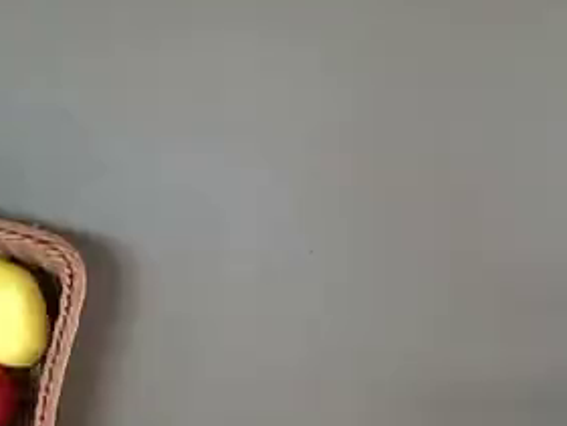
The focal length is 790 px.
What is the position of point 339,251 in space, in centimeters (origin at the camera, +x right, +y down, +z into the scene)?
(4.5, 3.1, 61.7)

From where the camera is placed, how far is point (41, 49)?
0.648 meters

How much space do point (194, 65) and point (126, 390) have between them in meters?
0.263

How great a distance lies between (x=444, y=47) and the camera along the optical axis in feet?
2.016

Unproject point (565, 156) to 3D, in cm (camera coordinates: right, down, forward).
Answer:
(22.1, -4.4, 60.1)

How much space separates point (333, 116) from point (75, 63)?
0.679ft

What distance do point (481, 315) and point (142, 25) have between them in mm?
350

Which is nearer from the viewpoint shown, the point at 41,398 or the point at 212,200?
the point at 41,398

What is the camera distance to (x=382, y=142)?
24.29 inches

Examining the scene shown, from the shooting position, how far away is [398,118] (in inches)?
24.26

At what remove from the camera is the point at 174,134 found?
2.081 ft

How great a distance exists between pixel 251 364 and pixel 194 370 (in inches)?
1.80

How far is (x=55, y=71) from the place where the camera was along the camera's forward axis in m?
0.646

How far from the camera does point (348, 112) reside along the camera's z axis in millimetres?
621

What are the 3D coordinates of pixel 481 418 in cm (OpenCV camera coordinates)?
(15.7, 16.4, 60.0)

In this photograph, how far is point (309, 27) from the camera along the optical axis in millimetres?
626

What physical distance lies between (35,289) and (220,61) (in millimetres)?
226

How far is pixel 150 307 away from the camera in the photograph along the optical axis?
2.072 ft

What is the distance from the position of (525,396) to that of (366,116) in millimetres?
255
